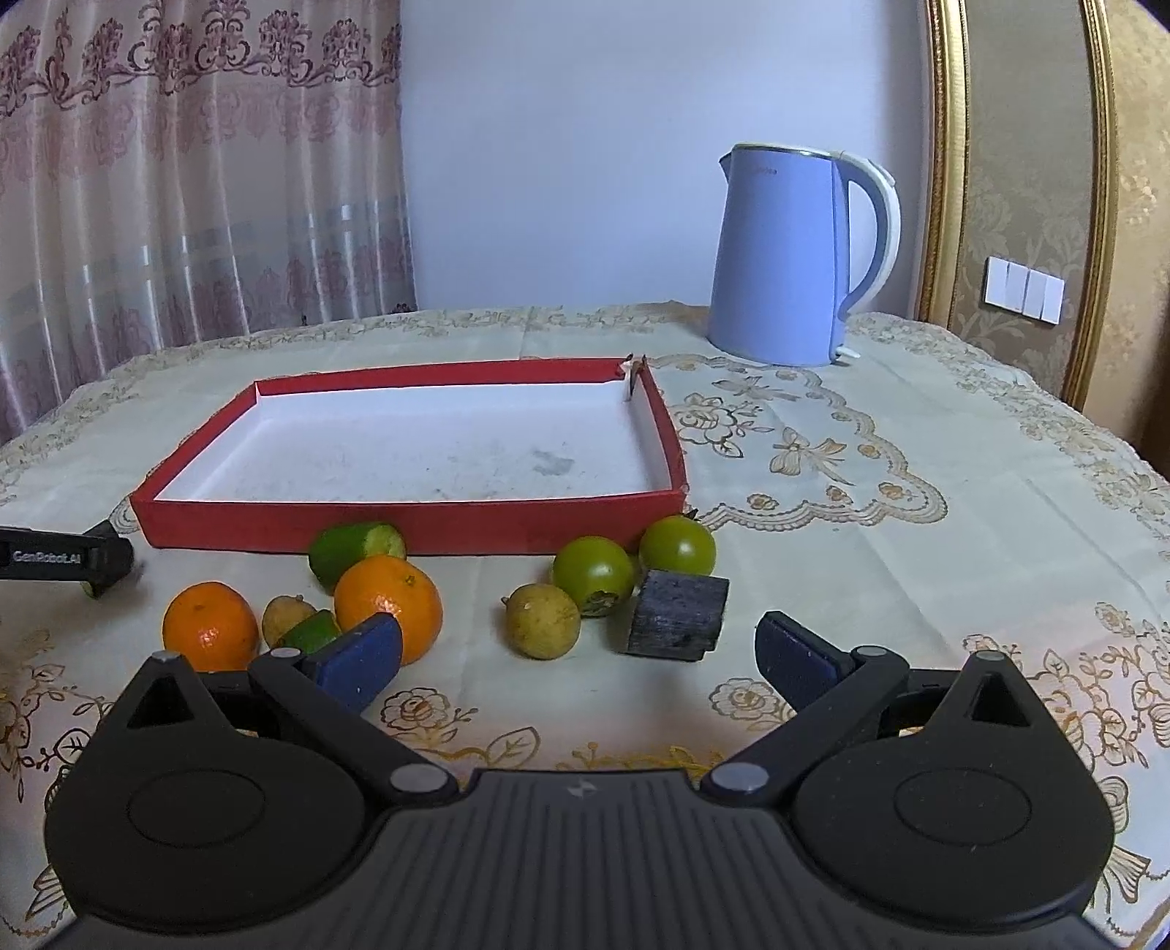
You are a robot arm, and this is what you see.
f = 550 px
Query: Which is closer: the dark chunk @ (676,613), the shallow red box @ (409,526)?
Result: The dark chunk
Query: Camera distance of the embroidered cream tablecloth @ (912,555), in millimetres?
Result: 255 millimetres
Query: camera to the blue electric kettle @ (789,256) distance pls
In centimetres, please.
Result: 47.2 centimetres
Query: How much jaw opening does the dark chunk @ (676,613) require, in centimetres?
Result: 3.2 centimetres
